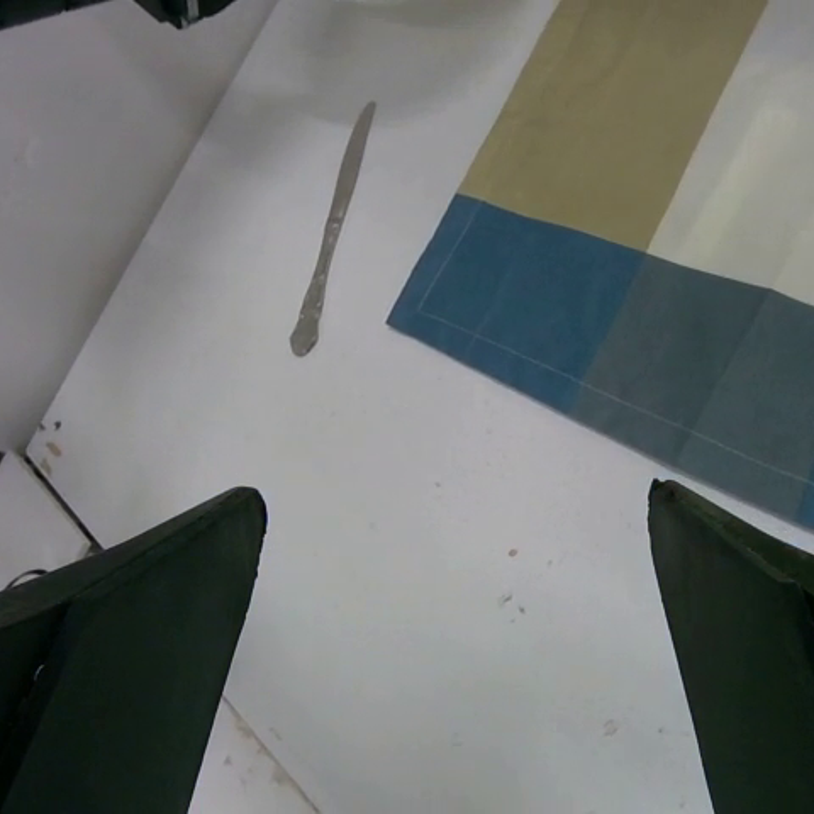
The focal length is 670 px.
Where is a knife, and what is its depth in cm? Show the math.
Pixel: (307, 331)
Opposite edges: (298, 356), (372, 102)
Size in the image = √((372 - 298)² + (356 - 102)²) = 265 px
Real size ≈ 22.8 cm
Depth = focal length × real size / size in the image = 670 × 22.8 / 265 = 57.6 cm
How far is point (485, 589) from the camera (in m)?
0.406
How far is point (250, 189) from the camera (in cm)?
61.9
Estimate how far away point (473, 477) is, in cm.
42.9
